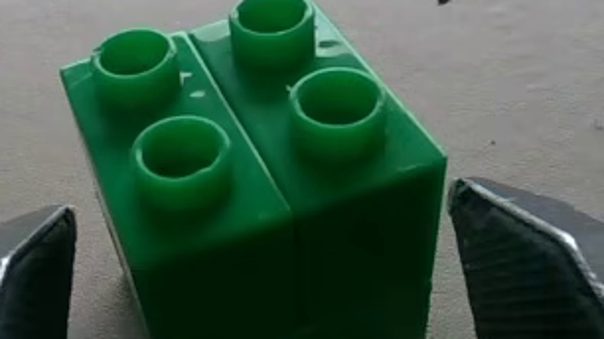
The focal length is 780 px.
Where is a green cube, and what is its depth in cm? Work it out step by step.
Pixel: (271, 188)
Endpoints: (122, 256), (439, 147)
Size in pixels = sqrt((439 - 122)^2 + (256 - 147)^2) = 335 px
Real size: about 3.5 cm
Distance from the camera = focal length * real size / size in pixels = 780 * 3.5 / 335 = 8.1 cm
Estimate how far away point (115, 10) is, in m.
0.17
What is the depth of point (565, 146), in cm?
12.4
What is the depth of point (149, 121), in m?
0.10
